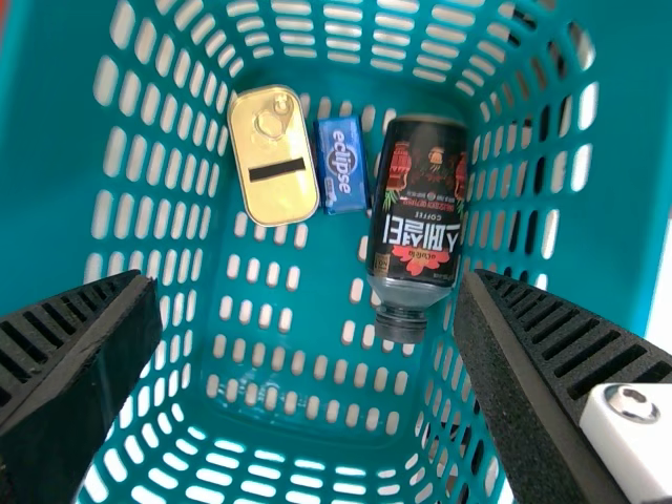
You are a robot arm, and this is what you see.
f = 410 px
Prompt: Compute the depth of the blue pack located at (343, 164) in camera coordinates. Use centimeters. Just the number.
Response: 32.8

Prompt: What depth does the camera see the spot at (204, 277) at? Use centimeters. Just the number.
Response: 34.1

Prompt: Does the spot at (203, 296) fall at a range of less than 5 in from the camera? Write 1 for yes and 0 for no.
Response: 0

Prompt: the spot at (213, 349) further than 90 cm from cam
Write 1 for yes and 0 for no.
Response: 0

